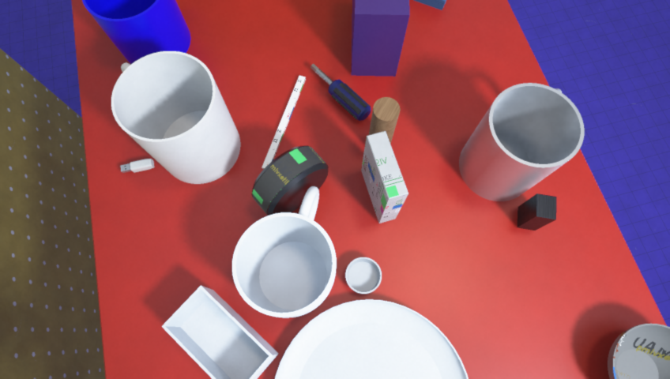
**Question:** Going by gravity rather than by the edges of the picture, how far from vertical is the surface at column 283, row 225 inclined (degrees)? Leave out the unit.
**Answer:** 2

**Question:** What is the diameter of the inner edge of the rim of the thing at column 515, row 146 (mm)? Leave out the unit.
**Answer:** 84

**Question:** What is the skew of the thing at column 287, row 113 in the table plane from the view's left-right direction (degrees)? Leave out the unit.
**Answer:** 72

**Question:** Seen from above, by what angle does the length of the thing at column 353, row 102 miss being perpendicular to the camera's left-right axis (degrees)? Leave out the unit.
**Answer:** 43

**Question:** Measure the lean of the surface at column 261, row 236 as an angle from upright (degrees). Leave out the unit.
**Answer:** 3

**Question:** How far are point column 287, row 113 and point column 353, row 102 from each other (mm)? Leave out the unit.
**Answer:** 85

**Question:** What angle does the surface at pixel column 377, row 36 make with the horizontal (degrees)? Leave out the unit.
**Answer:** 90

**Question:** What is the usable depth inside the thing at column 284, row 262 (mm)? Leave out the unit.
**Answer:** 86

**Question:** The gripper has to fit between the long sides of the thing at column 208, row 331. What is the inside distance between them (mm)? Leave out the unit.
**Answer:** 48

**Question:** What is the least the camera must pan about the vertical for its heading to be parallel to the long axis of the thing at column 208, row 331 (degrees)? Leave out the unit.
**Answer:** 49

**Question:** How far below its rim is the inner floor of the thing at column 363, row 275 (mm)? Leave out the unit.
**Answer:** 13

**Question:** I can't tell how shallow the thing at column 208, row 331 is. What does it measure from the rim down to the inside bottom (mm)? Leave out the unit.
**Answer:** 43

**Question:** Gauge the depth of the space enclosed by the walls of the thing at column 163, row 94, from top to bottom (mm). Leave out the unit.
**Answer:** 115

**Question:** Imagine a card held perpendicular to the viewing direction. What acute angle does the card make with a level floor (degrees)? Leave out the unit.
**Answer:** 19

